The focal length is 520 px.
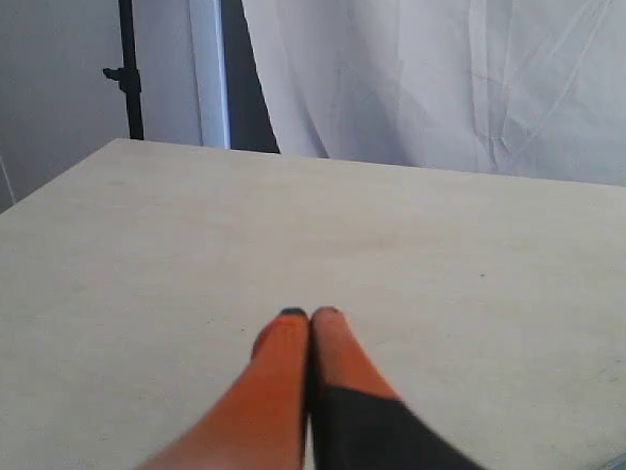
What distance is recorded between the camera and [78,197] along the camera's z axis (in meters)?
0.578

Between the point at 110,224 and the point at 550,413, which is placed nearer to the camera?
the point at 550,413

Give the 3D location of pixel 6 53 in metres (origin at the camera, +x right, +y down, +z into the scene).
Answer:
(-0.572, -0.339, 0.964)

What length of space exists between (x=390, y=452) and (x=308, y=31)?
756mm

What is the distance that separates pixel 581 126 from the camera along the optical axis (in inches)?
29.19

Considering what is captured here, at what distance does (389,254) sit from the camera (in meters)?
0.494

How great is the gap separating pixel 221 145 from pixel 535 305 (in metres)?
0.735

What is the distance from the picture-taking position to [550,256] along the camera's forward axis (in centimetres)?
50.2

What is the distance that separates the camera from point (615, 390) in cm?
36.3

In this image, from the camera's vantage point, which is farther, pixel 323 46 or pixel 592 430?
pixel 323 46

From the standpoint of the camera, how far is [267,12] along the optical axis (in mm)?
750

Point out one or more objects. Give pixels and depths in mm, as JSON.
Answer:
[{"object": "black stand", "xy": [129, 61], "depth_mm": 750}]

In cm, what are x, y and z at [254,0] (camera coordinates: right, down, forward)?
(-8.4, -33.6, 73.6)

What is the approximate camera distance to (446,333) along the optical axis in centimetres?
40.5

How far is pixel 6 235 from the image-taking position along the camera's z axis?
0.505 metres

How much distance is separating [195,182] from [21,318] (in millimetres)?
258

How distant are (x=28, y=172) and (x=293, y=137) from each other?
2.072 feet
